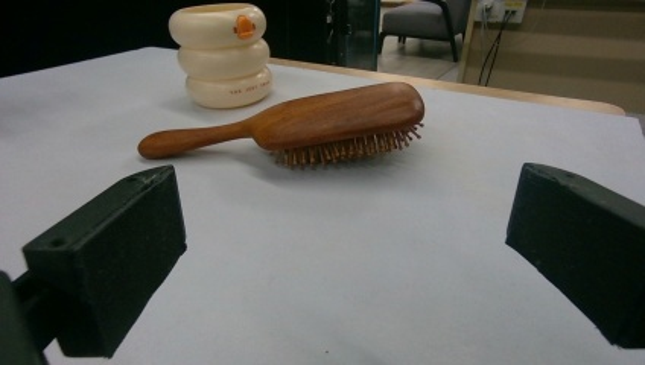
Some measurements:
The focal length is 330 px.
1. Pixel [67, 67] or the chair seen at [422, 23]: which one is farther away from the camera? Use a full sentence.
Given pixel [67, 67] and the chair seen at [422, 23], the farther one from the lens is the chair seen at [422, 23].
